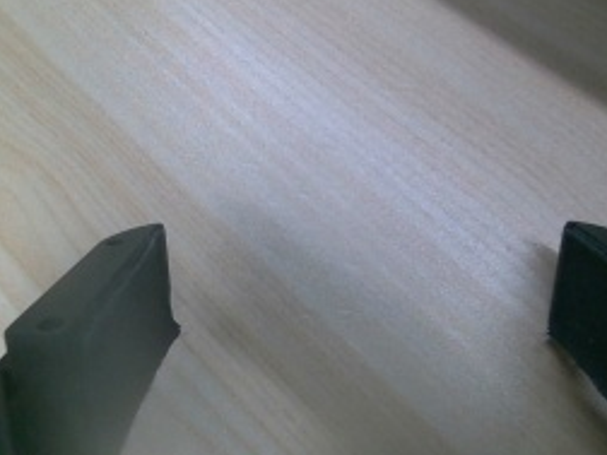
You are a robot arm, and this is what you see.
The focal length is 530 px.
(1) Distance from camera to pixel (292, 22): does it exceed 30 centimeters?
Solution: No.
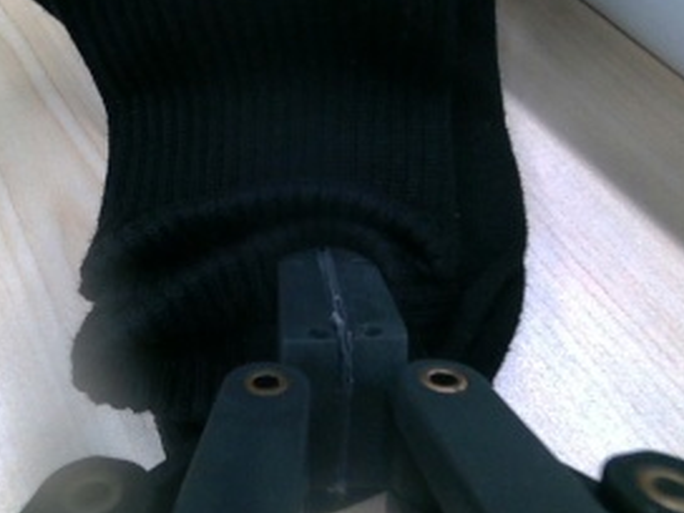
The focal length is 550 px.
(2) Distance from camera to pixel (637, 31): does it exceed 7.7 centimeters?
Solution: Yes.
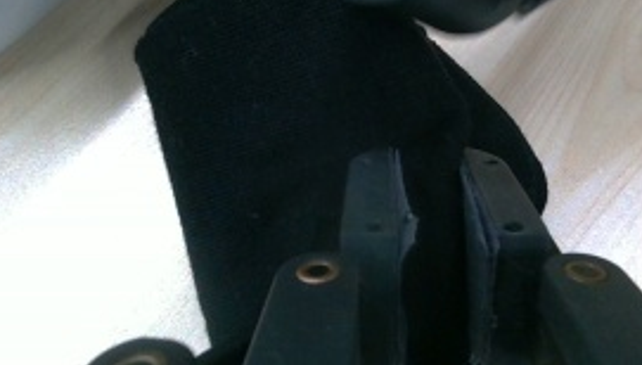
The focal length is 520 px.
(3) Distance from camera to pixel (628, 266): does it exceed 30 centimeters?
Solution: No.
